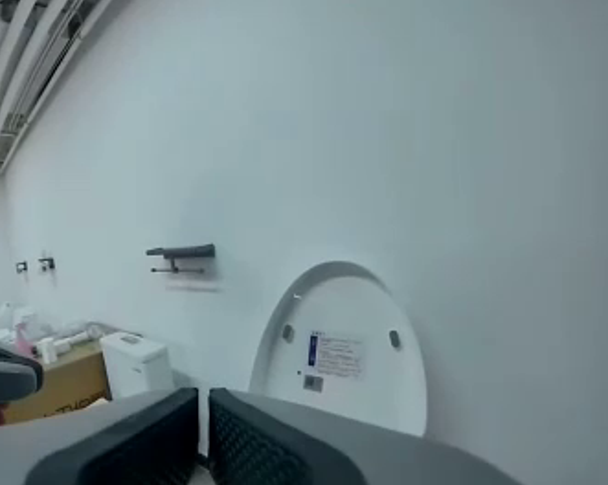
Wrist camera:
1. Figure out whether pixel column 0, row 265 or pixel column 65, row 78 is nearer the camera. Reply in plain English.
Checking pixel column 65, row 78 against pixel column 0, row 265, the one with less depth is pixel column 65, row 78.
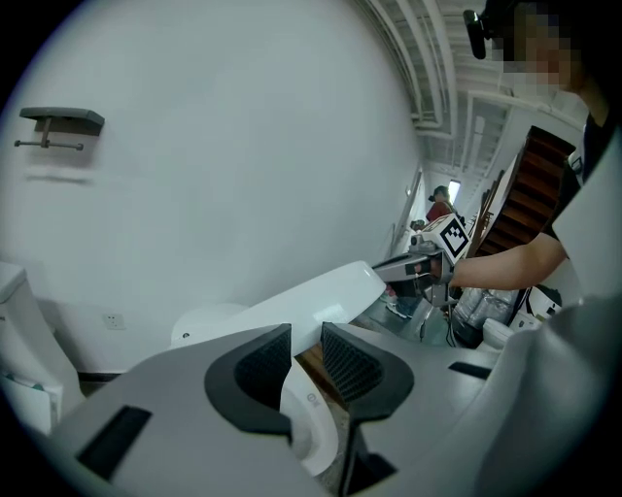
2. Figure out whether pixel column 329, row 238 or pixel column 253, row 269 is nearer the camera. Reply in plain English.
Checking pixel column 253, row 269 against pixel column 329, row 238, the one with less depth is pixel column 253, row 269.
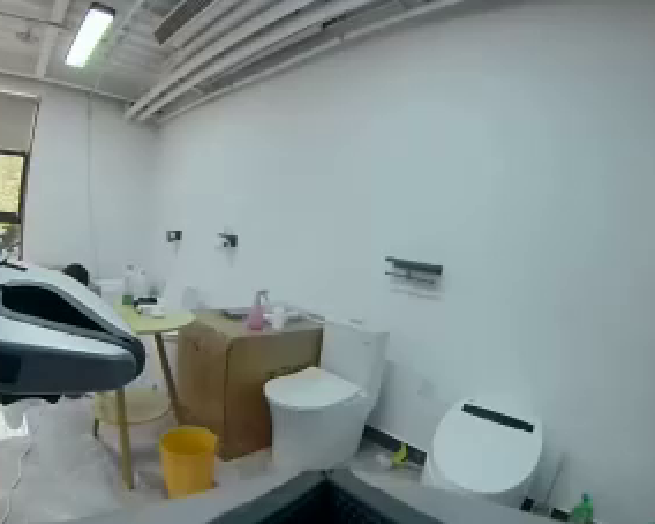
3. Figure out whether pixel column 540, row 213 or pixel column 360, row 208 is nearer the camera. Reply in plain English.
Checking pixel column 360, row 208 against pixel column 540, row 213, the one with less depth is pixel column 540, row 213.
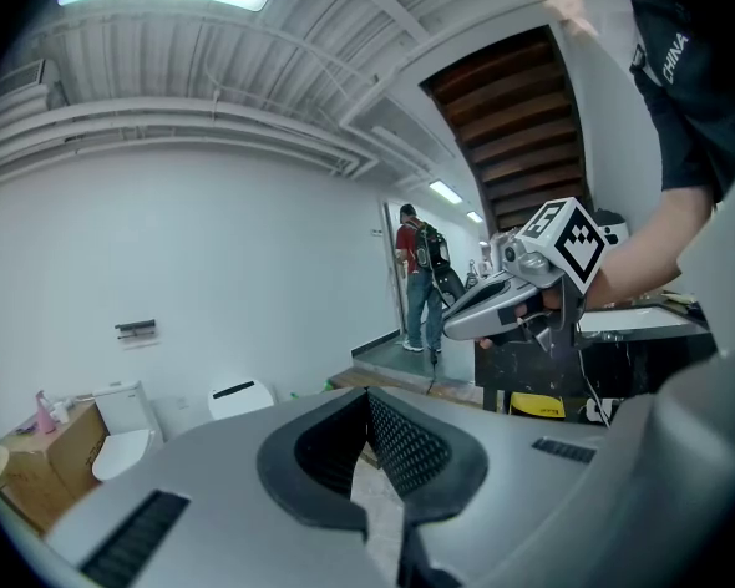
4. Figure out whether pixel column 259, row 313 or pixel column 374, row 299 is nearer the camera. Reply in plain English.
Checking pixel column 374, row 299 against pixel column 259, row 313, the one with less depth is pixel column 259, row 313.
